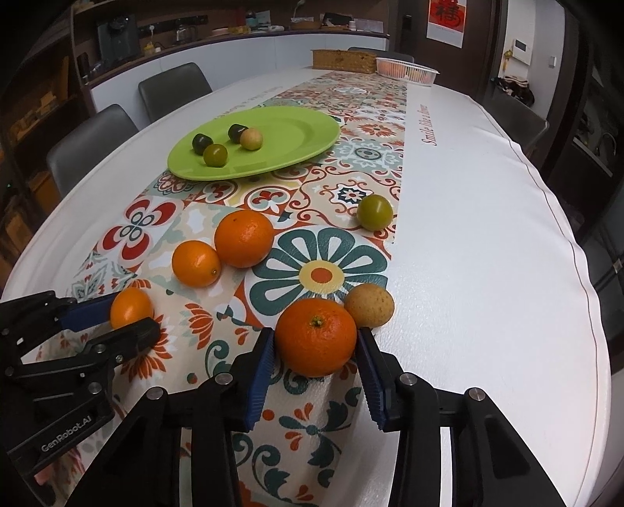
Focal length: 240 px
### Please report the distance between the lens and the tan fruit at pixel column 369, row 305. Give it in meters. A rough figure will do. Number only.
0.12

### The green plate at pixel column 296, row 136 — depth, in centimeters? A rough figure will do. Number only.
27

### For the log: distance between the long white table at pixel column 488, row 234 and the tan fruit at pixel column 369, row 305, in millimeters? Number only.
159

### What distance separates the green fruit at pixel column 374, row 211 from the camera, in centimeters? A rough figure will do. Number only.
17

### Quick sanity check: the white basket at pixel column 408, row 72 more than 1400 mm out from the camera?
No

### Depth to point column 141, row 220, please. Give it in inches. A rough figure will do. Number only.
8

